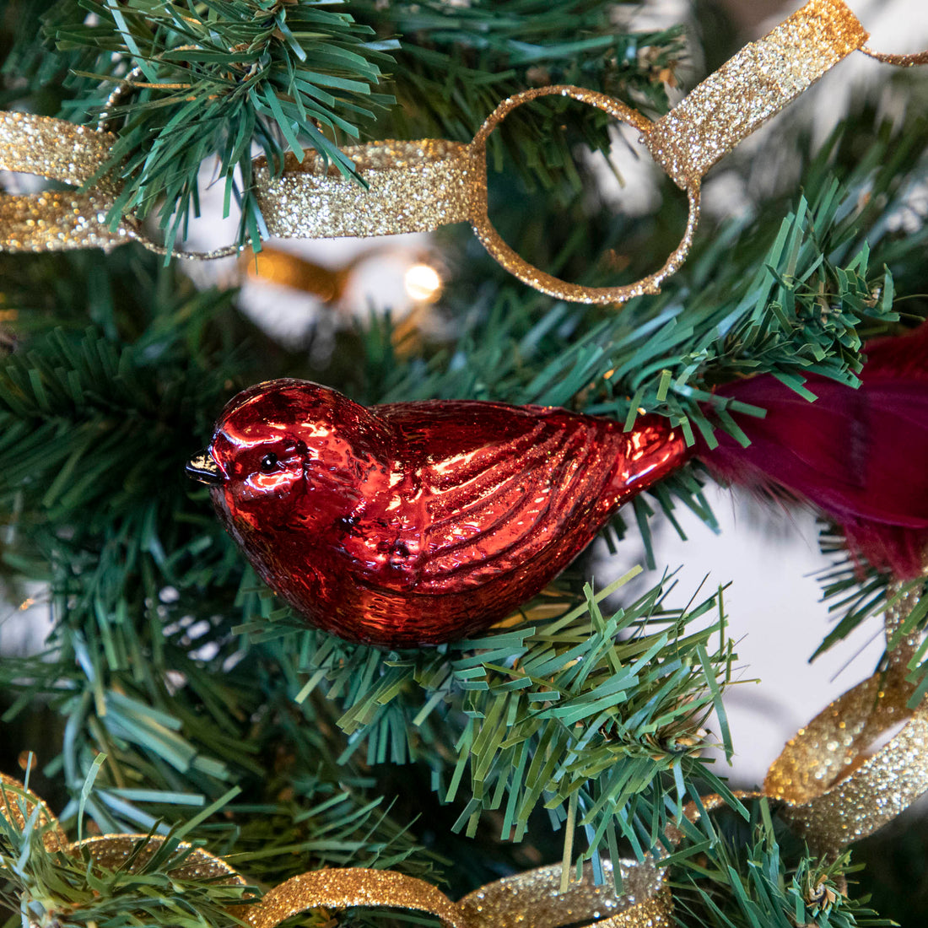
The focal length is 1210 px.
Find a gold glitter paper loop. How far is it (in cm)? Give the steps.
Location: (537, 274)
Edge pixels: (506, 99), (628, 298)
Apparent size = √((628 − 506)² + (298 − 99)²) = 233 px
True size ≈ 4.7 cm
Distance from the camera = focal length × true size / apparent size = 1210 × 4.7 / 233 = 24.4 cm
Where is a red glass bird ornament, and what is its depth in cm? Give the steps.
Location: (418, 502)
Edge pixels: (217, 509), (685, 457)
Apparent size = √((685 − 217)² + (509 − 457)²) = 471 px
True size ≈ 8.5 cm
Distance from the camera = focal length × true size / apparent size = 1210 × 8.5 / 471 = 21.8 cm
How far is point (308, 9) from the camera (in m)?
0.211
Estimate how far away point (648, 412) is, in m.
0.239
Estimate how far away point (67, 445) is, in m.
0.256
